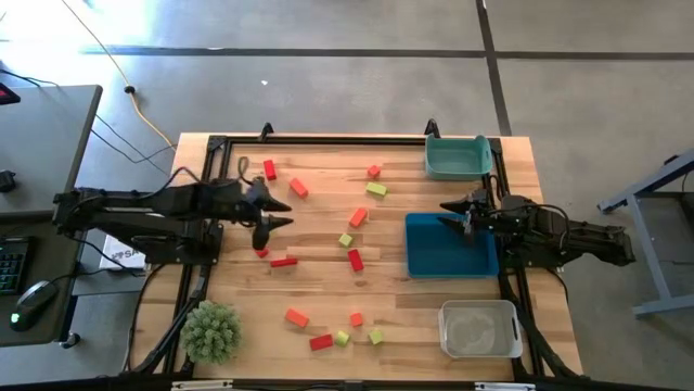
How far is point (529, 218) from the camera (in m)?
0.816
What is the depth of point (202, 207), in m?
0.739
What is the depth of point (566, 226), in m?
0.836
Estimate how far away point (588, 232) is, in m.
0.833
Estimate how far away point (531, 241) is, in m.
0.891
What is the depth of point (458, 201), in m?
0.938
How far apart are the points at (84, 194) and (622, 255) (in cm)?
124.9
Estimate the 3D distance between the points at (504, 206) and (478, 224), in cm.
10.2
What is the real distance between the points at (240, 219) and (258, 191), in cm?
9.0
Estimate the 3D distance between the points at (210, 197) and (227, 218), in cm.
8.9
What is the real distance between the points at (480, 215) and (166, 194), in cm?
72.6
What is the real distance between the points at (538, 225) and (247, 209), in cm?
69.1
